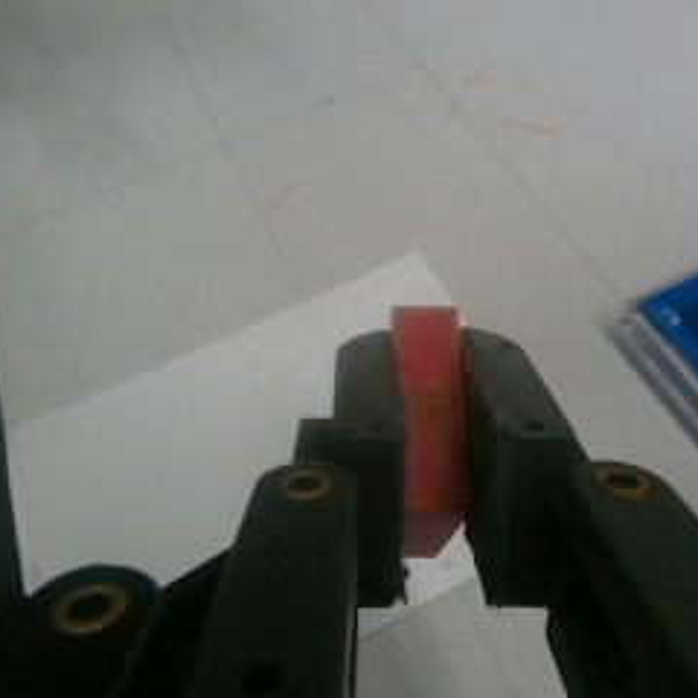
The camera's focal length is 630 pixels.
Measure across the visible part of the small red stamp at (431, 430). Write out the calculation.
Real span ≈ 4.1 cm
Edge pixels: (424, 307), (439, 548)
Apparent span = √((439 − 424)² + (548 − 307)²) = 241 px
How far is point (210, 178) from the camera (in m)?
0.253
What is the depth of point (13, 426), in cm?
20.5
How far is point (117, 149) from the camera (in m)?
0.267
